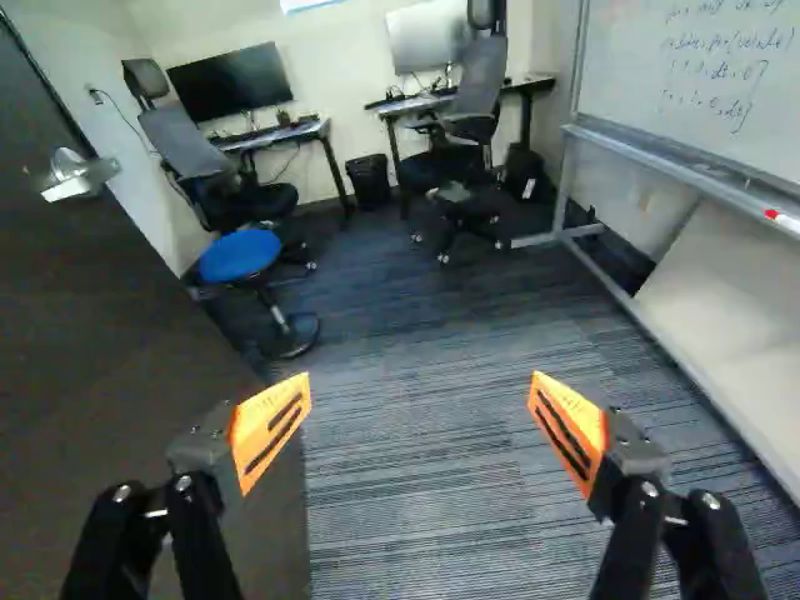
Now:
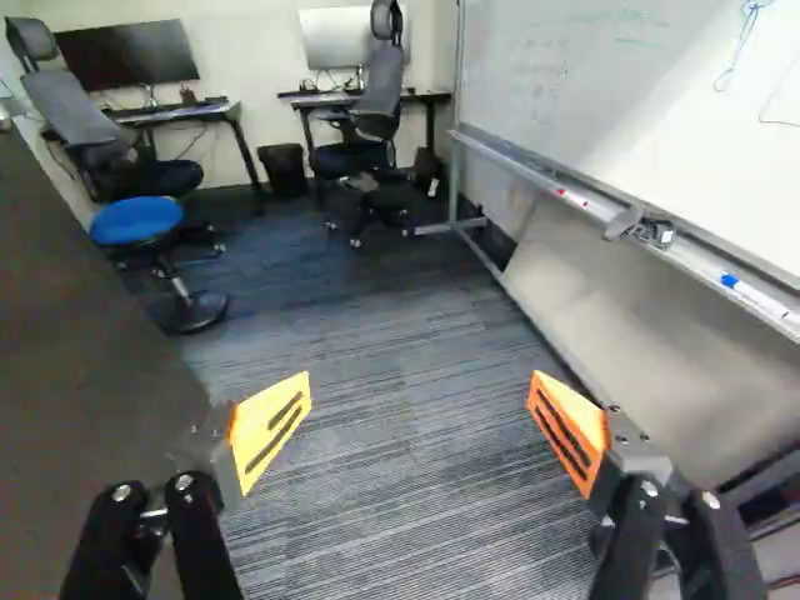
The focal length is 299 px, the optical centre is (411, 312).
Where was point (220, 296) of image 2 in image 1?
[312, 322]
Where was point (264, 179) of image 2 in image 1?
[350, 192]
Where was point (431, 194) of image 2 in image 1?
[526, 196]
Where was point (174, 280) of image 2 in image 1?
[273, 309]
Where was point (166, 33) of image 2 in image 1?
[263, 56]
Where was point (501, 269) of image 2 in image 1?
[630, 293]
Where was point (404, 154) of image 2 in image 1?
[496, 154]
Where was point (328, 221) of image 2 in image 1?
[413, 234]
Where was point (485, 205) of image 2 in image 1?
[599, 208]
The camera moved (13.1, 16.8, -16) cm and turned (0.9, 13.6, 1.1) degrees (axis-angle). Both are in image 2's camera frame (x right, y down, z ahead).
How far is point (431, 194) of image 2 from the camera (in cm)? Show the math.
In image 1: (526, 196)
Lens distortion: small
Corrected for the turn = (526, 196) rotated by (-0.9, -13.6, -1.1) degrees = (448, 207)
Parallax in x = 448 − 431 = 17 px
Pixels from centre = 448 − 411 = 37 px
Depth = (focal length × move right − pixels from centre × move ahead) / parallax = (299 × 13.1 − 37 × (-16)) / 17 = (3916.9 − (-592)) / 17 = 4508.9 / 17 = 265.2 cm
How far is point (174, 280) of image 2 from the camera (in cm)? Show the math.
In image 1: (273, 309)
Lens distortion: small
Corrected for the turn = (273, 309) rotated by (-0.9, -13.6, -1.1) degrees = (174, 317)
Parallax in y = 317 − 280 = 37 px
Pixels from centre = 317 − 312 = 5 px
Depth = (focal length × move down − pixels from centre × move ahead) / parallax = (299 × 16.8 − 5 × (-16)) / 37 = (5023.2 − (-80)) / 37 = 5103.2 / 37 = 137.9 cm
